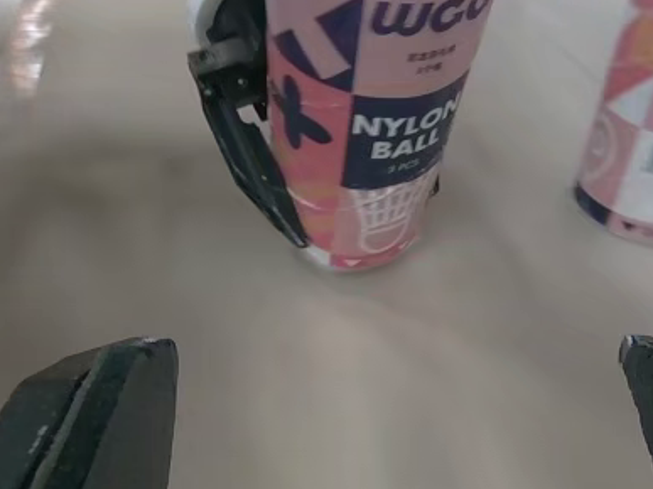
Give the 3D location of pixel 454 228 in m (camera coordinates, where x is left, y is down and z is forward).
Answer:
(-0.058, -0.007, 0.297)

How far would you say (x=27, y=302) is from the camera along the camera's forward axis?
0.252m

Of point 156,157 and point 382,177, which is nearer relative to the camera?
point 382,177

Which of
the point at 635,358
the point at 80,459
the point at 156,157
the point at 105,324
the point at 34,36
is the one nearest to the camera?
the point at 80,459

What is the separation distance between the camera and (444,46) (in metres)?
0.200

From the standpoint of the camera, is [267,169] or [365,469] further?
[267,169]

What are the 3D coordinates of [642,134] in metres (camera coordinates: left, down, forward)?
(-0.130, -0.046, 0.274)

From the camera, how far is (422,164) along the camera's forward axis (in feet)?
0.777

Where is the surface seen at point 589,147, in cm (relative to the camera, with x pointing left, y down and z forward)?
(-12.0, -4.4, 30.3)

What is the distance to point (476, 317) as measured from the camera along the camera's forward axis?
251mm

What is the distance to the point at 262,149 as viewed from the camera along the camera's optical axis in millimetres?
258

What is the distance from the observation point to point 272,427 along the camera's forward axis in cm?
20.8

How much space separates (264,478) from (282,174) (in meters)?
0.115

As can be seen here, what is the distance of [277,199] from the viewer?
10.04 inches

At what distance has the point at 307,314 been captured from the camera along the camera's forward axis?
249 mm

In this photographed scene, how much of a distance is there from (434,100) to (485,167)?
5.27 inches

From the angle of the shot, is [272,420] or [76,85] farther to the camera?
[76,85]

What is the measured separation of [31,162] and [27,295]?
0.339ft

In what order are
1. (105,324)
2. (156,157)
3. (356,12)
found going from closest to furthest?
(356,12) → (105,324) → (156,157)

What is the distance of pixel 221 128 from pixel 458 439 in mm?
146

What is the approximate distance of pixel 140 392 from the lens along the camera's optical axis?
0.079m

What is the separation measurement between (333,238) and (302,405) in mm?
69

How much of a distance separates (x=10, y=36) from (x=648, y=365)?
0.468m
